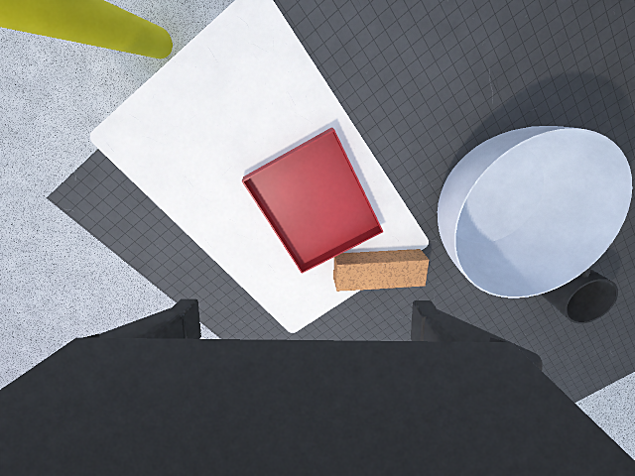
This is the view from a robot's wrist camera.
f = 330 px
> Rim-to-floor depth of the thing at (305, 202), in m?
0.022
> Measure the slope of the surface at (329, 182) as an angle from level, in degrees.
0
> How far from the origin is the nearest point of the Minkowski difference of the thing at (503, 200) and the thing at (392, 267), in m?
0.030
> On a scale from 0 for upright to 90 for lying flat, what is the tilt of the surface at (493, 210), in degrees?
90
